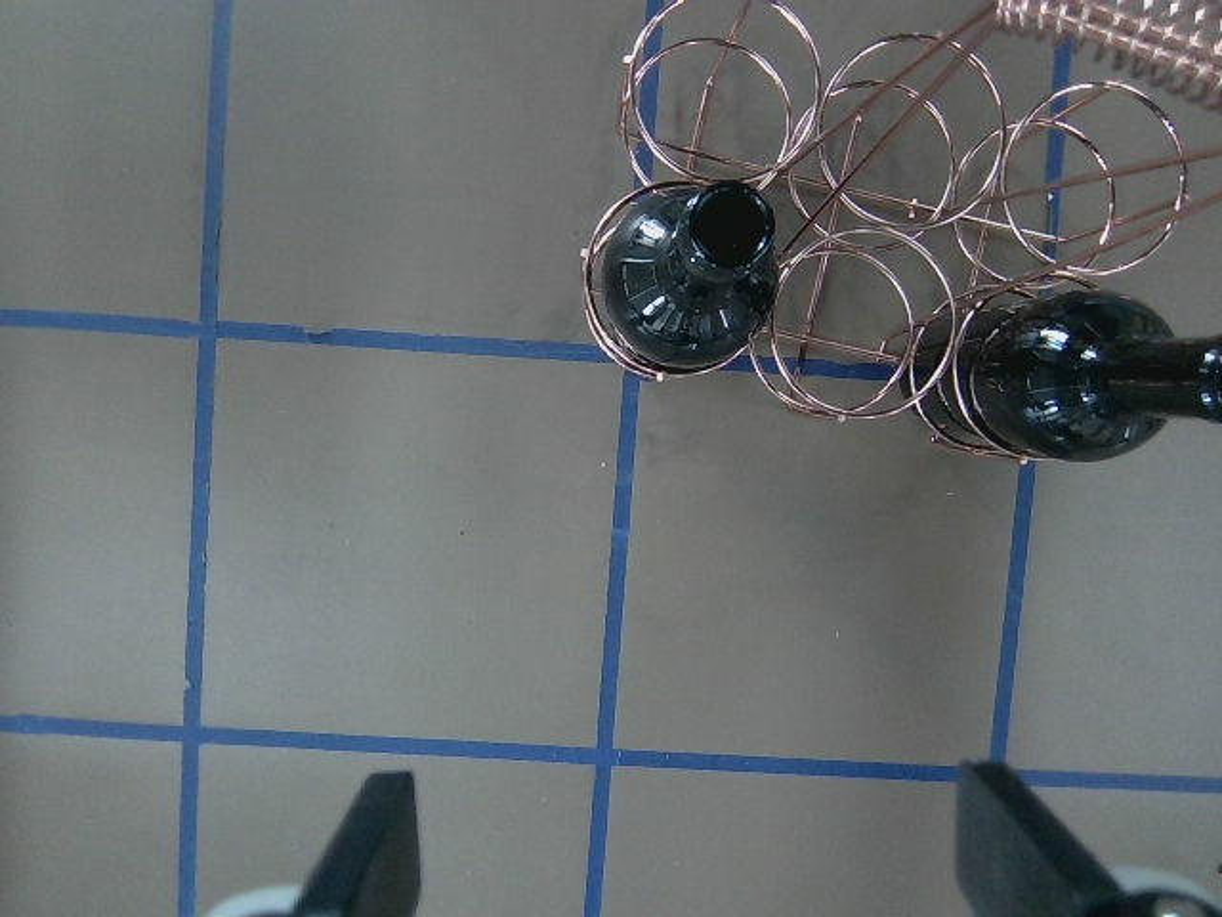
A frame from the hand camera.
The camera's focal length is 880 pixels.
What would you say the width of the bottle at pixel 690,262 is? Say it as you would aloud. Three inches
